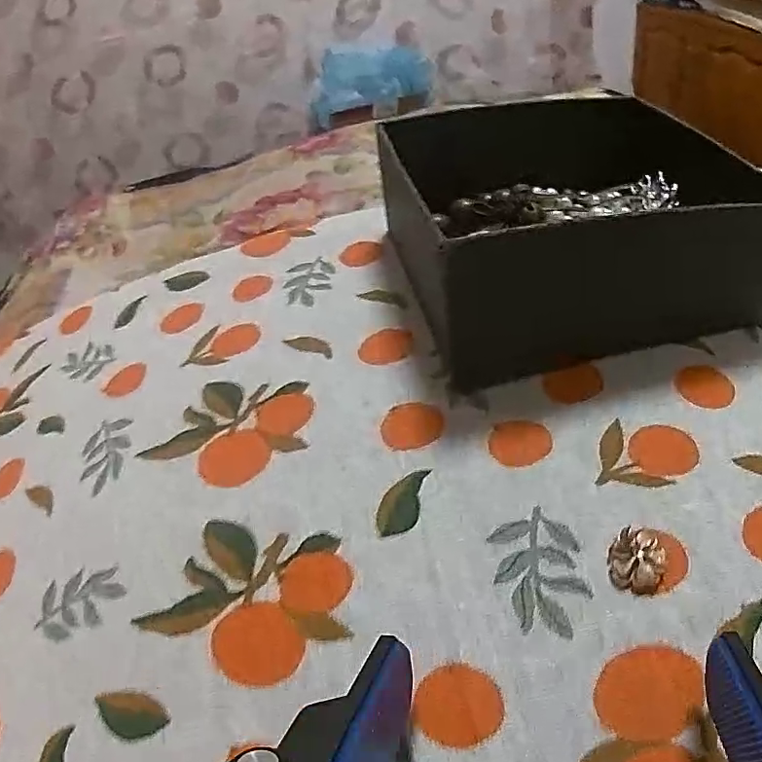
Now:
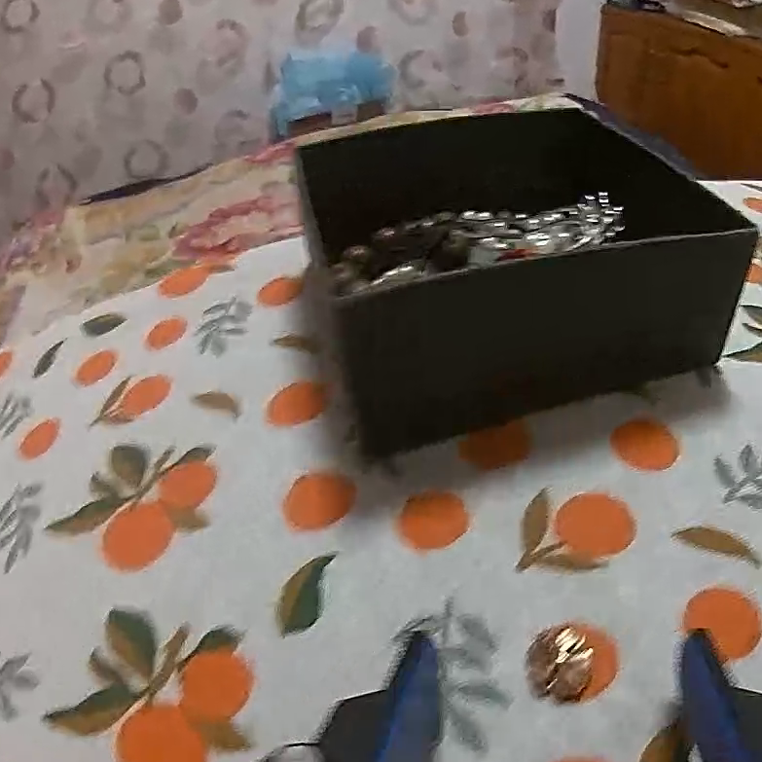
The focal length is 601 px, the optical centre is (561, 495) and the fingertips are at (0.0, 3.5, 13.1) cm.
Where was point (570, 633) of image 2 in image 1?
[645, 536]
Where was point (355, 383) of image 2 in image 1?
[450, 324]
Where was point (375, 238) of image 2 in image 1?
[454, 207]
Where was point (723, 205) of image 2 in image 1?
out of view
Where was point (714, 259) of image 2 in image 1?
out of view
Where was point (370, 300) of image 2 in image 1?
[472, 245]
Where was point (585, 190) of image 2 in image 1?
[643, 169]
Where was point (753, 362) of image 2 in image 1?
out of view
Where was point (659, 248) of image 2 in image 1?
[715, 214]
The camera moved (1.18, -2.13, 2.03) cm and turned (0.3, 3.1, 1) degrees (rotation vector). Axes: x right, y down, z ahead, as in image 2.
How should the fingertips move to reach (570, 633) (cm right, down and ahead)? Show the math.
Match in image 1: (645, 536)
Lens distortion: small
Corrected for the turn = (645, 536) rotated by (-0.3, -3.1, -1) degrees = (613, 538)
Shift in y = 538 − 633 = -95 px
Pixels from centre = 538 − 495 = 43 px
Depth = (focal length × move down − pixels from centre × move ahead) / shift = (601 × (-2.13) − 43 × 2.03) / (-95) = (-1280.13 − 87.29) / (-95) = -1367.42 / (-95) = 14.4 cm
Right of the camera = (x − centre x) × depth / focal length = (570 − 561) × 14.4 / 601 = 0.2 cm
Down from the camera = (y − centre y) × depth / focal length = (633 − 495) × 14.4 / 601 = 3.3 cm
From the fingertips = (right, down, depth) − fingertips = (0.2, 3.3, 14.4) − (0.0, 3.5, 13.1) = (0.2, -0.2, 1.3) cm
Between the fingers? maybe
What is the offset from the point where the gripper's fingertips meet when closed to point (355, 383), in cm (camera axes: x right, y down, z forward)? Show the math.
Match in image 1: (450, 324)
Lens distortion: too large to triangulate
Depth by eye ≈ 14.4 cm
Right of the camera ≈ -5.2 cm
Down from the camera ≈ -2.8 cm
From the fingertips = (right, down, depth) − fingertips = (-5.2, -2.8, 14.4) − (0.0, 3.5, 13.1) = (-5.2, -6.3, 1.3) cm
Between the fingers? no
